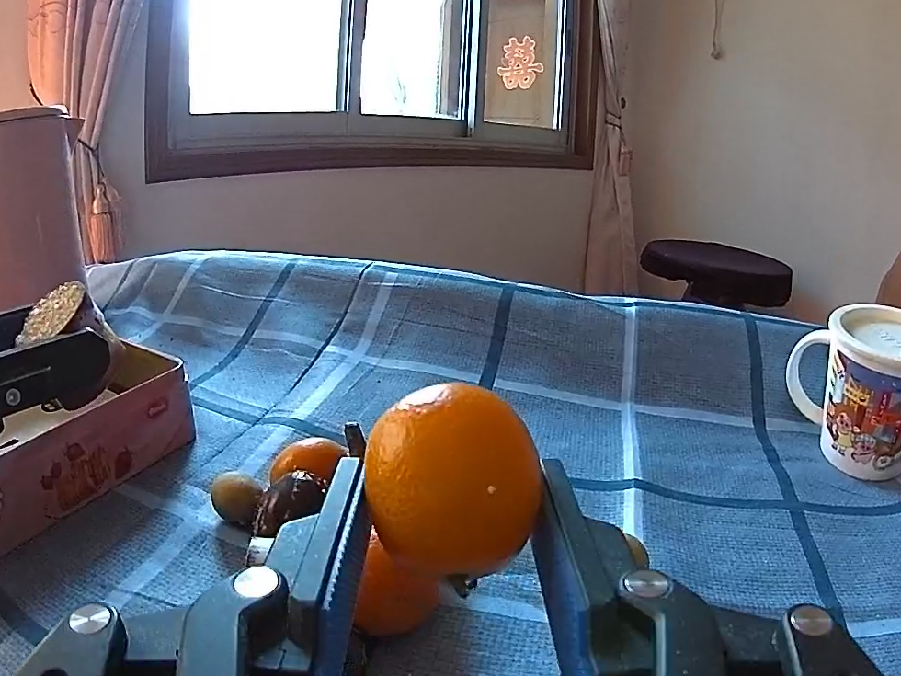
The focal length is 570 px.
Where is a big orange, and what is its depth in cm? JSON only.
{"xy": [450, 456], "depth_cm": 9.7}
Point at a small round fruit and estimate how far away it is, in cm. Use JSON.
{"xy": [318, 456], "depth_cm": 26.7}
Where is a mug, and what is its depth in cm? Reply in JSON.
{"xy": [890, 356], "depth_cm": 26.0}
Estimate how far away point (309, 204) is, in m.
1.460
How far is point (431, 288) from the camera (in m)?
0.478
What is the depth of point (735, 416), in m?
0.372
